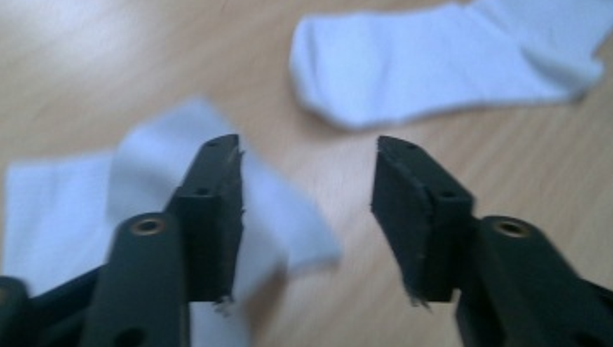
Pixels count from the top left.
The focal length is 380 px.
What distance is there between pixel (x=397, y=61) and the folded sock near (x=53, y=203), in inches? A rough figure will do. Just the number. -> 8
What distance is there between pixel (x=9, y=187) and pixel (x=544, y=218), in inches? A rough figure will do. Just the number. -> 10
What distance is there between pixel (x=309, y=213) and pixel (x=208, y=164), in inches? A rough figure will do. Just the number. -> 4
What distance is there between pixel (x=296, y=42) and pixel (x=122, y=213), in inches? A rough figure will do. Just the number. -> 5
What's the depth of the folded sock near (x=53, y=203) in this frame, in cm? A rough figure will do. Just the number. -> 17
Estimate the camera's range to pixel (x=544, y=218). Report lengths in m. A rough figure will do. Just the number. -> 0.19
